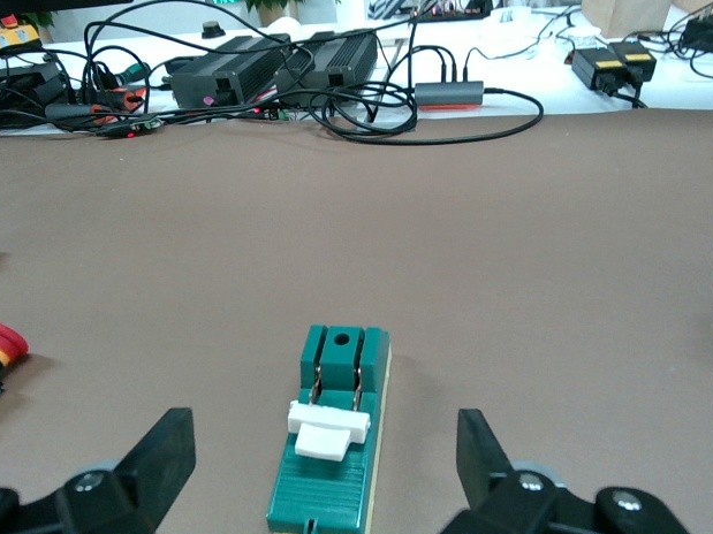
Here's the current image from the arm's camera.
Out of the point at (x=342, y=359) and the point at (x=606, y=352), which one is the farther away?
point at (x=606, y=352)

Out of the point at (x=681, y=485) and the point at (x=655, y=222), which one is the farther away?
point at (x=655, y=222)

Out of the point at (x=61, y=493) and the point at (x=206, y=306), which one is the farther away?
point at (x=206, y=306)

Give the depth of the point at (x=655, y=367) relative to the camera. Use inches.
10.4

